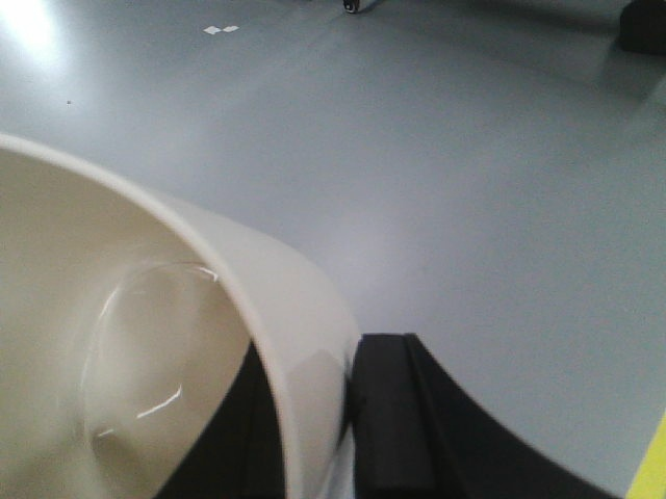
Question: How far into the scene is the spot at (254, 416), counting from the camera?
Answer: Approximately 3.3 inches.

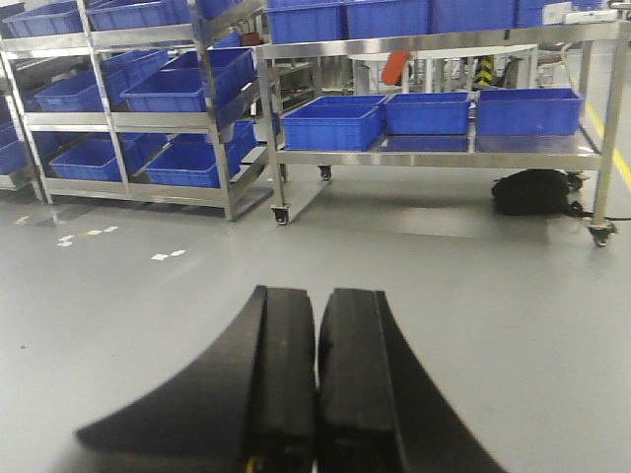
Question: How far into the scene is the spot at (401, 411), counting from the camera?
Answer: Approximately 3.0 inches.

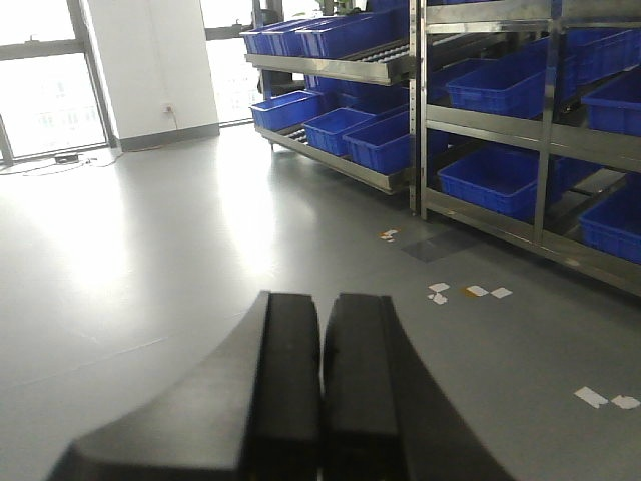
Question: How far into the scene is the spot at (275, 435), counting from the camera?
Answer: Approximately 2.9 inches.

